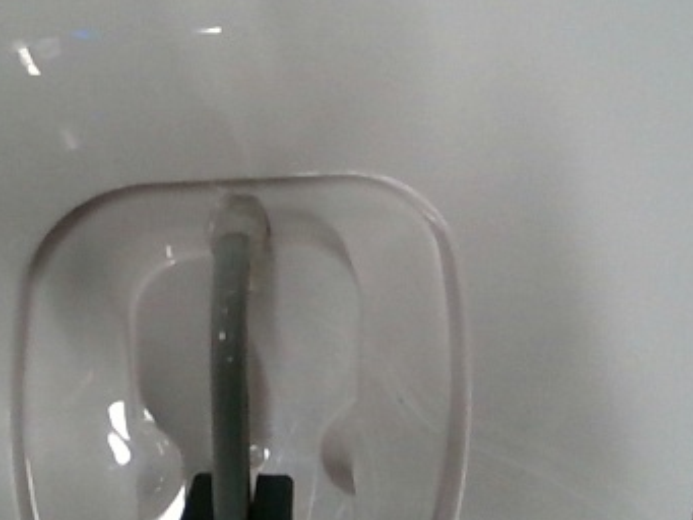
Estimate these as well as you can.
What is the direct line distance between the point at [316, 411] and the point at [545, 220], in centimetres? 6.2 cm
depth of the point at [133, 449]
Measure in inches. 6.0 in
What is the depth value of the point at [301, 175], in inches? 6.4 in
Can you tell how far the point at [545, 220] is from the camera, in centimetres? 16.7 cm
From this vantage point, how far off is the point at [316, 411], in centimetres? 15.9 cm
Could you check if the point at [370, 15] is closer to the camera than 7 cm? no
